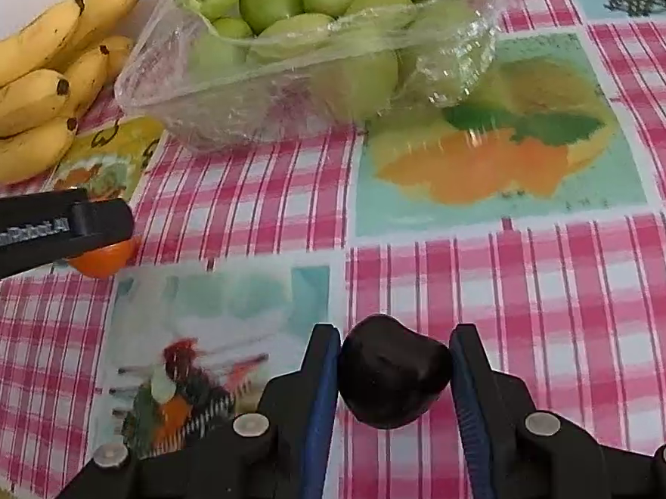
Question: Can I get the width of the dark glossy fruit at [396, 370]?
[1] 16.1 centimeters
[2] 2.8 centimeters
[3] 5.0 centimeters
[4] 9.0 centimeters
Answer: 2

